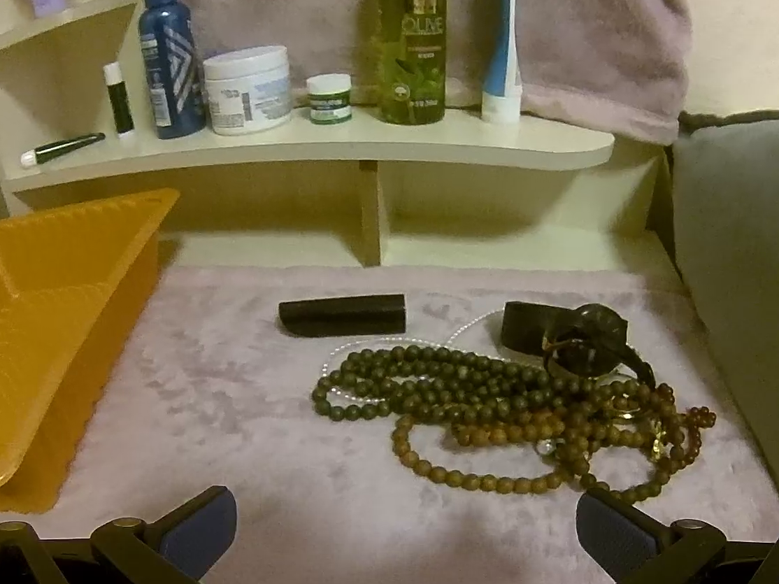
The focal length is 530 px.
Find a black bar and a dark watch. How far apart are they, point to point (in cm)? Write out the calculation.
Black bar: at (345, 315), depth: about 30.7 cm
Dark watch: at (589, 345), depth: about 25.2 cm
Difference in the image plane: about 12.9 cm
Depth difference = 30.7 - 25.2 = 5.5 cm
Straight-line distance = sqrt(difference in the image plane^2 + depth difference^2) = sqrt(12.9^2 + 5.5^2) = 14.0 cm
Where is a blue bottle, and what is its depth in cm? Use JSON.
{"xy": [166, 63], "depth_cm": 30.5}
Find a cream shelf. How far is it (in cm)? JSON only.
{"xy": [338, 149], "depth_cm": 31.5}
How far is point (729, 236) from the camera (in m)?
0.273
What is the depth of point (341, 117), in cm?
33.8
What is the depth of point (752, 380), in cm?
24.9
